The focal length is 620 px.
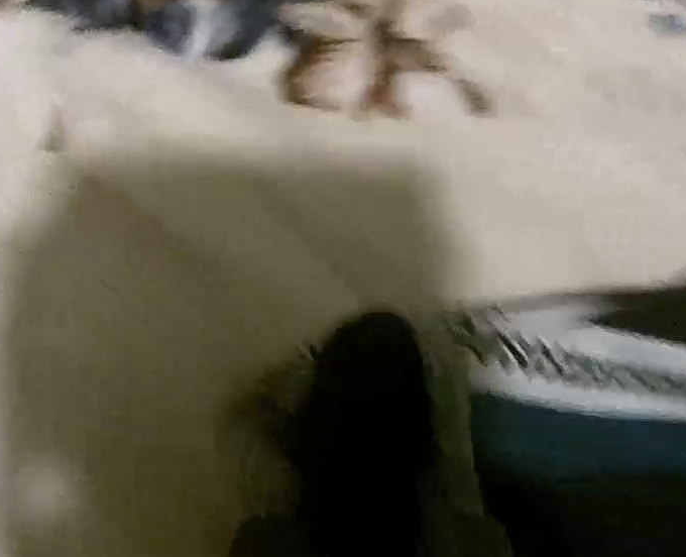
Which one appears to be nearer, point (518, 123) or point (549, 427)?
point (549, 427)

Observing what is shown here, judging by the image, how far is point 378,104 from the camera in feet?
0.63

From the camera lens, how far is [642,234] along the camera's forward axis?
0.20 meters

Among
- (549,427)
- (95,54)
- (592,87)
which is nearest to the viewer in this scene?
(549,427)

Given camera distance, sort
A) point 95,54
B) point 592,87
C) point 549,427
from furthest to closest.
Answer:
point 592,87, point 95,54, point 549,427

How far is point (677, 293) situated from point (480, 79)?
0.10m

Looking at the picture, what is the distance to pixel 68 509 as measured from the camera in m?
0.13

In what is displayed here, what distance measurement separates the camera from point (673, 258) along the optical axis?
0.673ft

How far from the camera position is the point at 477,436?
13.6cm

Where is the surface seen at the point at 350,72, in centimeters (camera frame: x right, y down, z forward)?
(0.2, -6.7, 19.2)

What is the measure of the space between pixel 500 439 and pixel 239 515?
0.216ft

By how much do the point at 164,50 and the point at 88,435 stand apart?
115 mm

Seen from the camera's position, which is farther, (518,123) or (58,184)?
(518,123)

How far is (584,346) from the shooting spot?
0.15m

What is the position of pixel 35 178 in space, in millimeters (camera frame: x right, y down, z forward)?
(-85, -28, 155)

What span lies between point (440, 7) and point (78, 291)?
160 millimetres

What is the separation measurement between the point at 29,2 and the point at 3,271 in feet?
0.31

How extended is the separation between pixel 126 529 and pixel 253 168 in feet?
0.34

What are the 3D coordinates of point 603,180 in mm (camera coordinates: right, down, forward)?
(94, -36, 207)

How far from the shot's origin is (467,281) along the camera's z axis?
7.03 inches

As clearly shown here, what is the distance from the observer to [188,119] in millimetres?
172

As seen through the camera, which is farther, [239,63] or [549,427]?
[239,63]

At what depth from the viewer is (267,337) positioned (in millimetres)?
159
